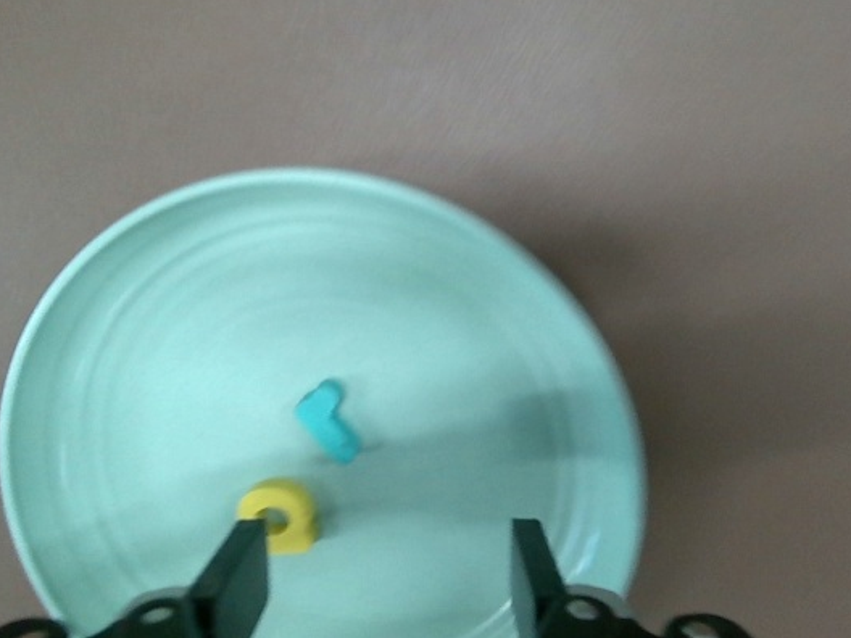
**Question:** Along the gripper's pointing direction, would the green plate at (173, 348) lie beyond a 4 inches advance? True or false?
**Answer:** False

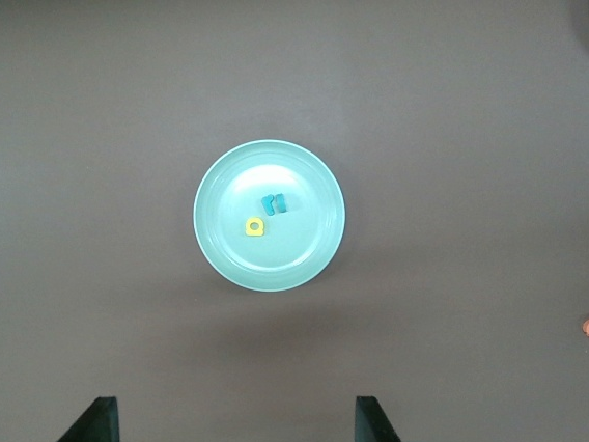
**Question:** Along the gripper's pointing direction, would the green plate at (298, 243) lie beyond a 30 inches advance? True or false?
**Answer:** False

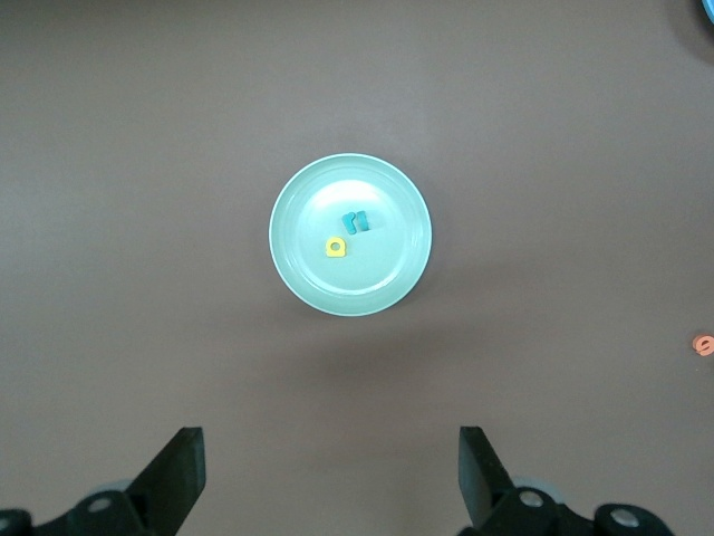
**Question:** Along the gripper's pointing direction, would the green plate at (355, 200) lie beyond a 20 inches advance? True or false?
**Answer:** False

